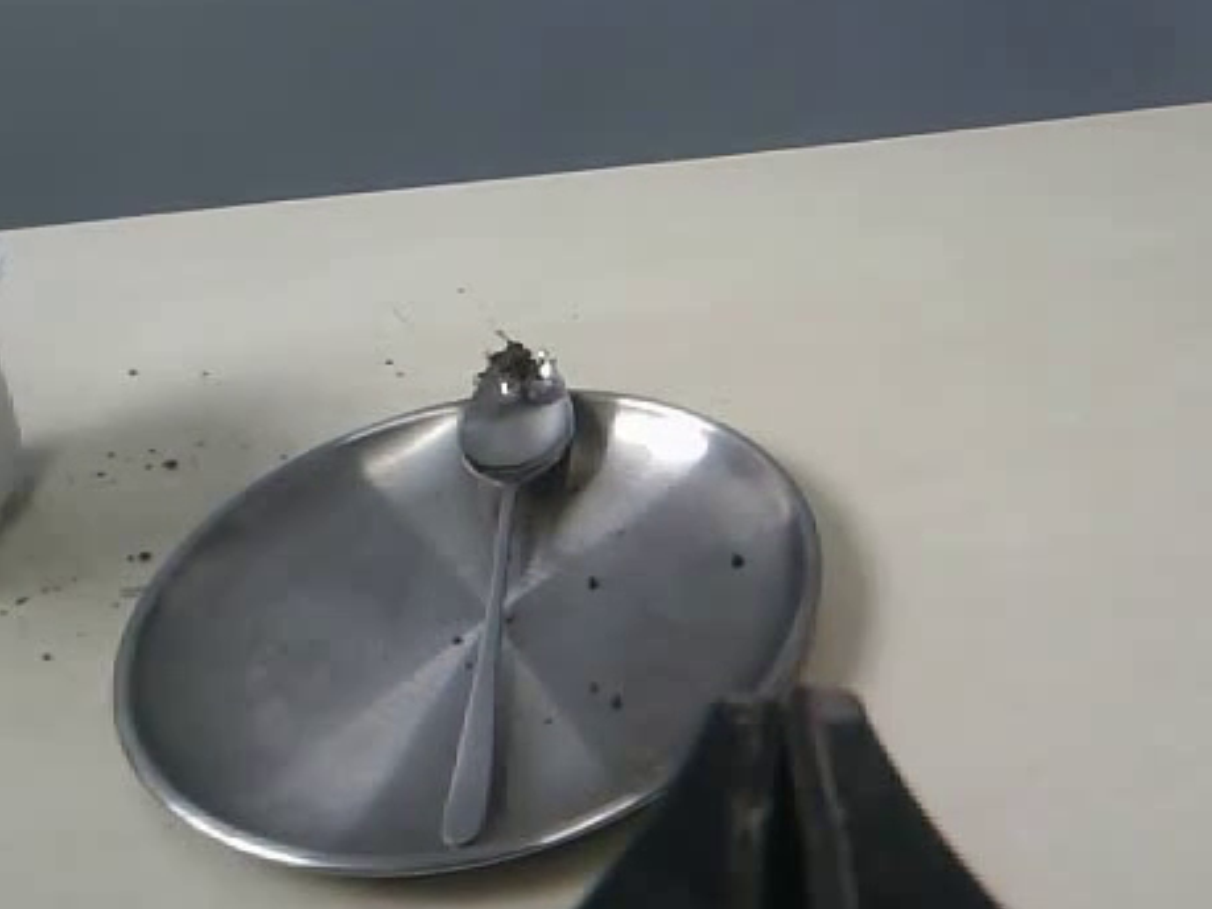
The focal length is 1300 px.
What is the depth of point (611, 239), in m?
0.61
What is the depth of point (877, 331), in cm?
52.2
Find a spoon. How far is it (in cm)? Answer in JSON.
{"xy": [516, 424], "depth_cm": 42.8}
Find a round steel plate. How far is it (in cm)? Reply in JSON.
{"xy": [299, 648], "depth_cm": 38.5}
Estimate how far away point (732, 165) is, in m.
0.67
